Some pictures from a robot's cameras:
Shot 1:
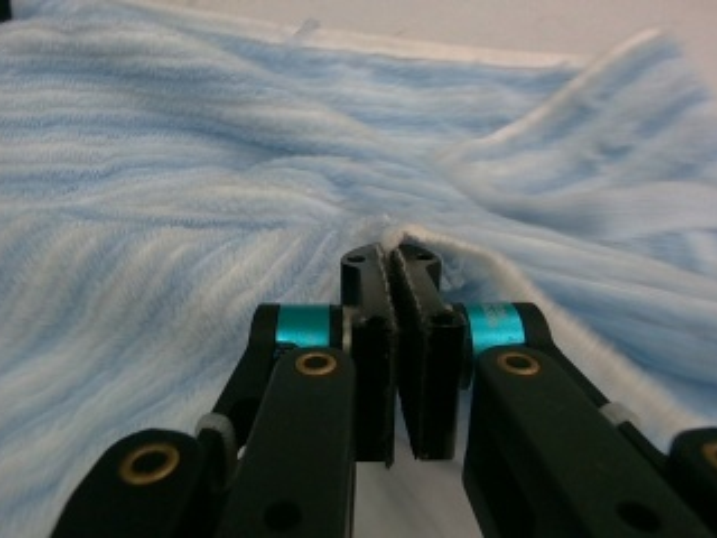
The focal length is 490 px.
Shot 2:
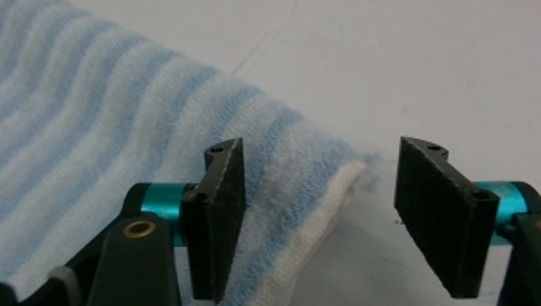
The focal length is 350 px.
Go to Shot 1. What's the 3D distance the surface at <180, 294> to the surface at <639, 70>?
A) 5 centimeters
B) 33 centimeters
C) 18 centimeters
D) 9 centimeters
C
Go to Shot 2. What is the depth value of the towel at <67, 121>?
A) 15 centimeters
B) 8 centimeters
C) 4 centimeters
A
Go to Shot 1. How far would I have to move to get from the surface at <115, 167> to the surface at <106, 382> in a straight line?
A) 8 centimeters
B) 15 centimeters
A
